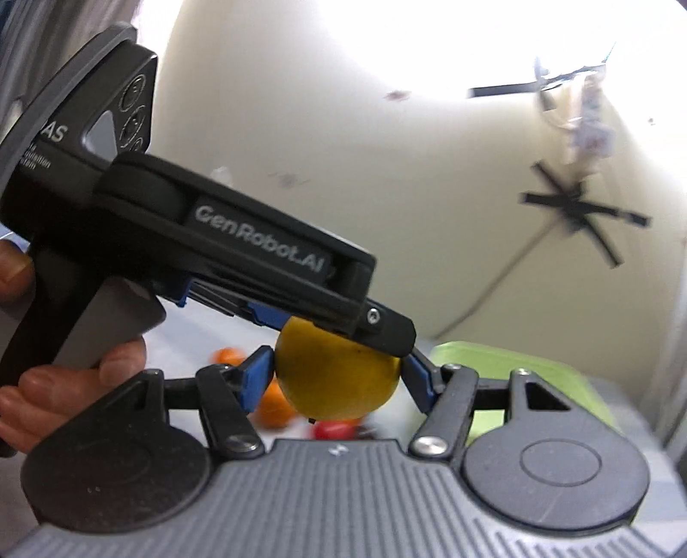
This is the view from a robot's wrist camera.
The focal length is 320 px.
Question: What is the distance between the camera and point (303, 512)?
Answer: Approx. 4.0 cm.

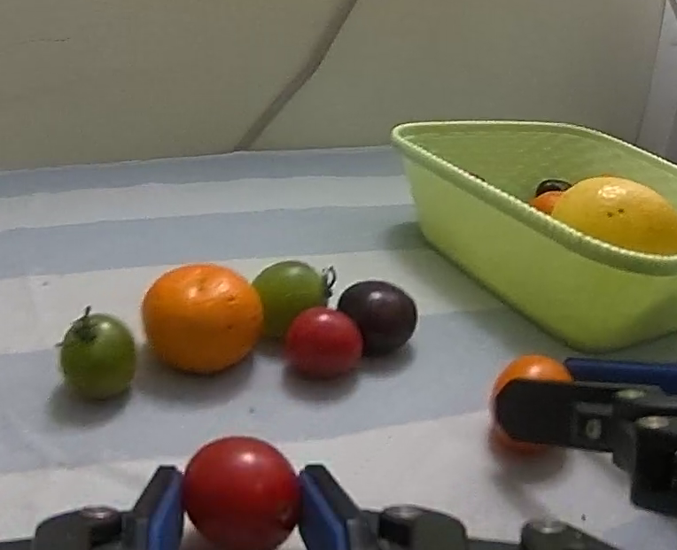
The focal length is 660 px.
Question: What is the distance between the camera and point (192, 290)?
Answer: Approx. 21.7 cm.

